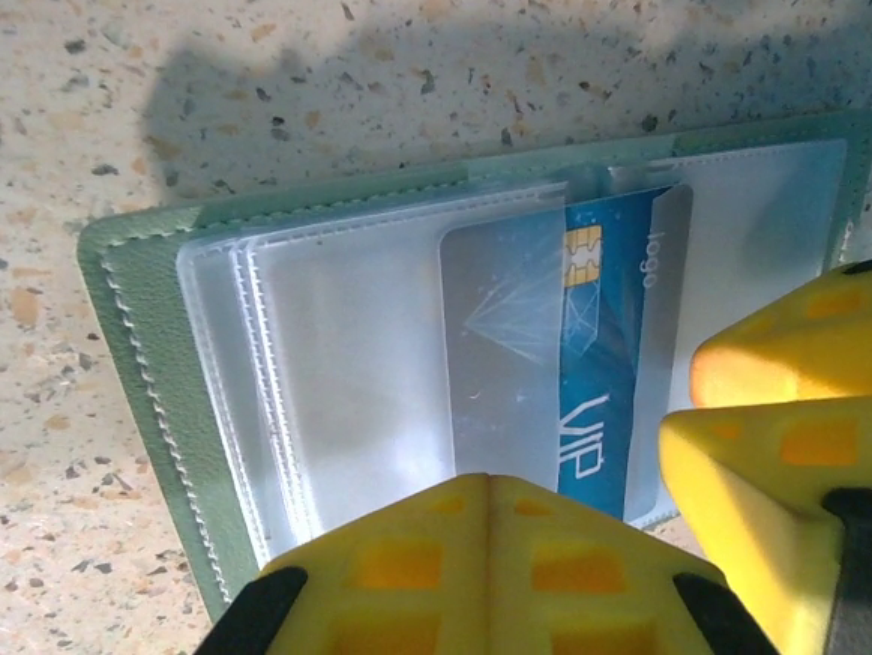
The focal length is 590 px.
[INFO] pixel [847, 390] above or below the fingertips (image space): above
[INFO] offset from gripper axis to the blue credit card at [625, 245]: right: 0.026 meters and up: 0.029 meters
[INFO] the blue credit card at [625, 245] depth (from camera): 0.115 meters
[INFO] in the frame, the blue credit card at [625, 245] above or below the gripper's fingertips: above
